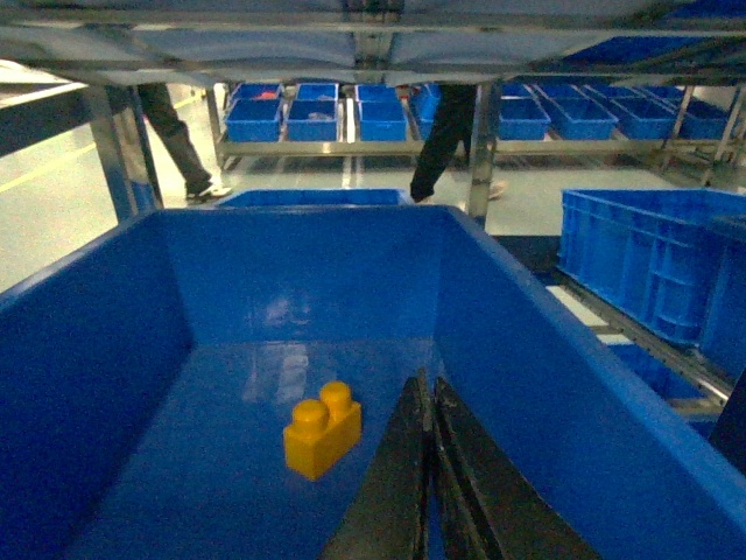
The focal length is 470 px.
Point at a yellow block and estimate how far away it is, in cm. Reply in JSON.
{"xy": [323, 428], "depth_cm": 37.2}
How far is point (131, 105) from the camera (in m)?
0.793
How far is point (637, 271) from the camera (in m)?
0.693
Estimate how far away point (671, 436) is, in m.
0.177
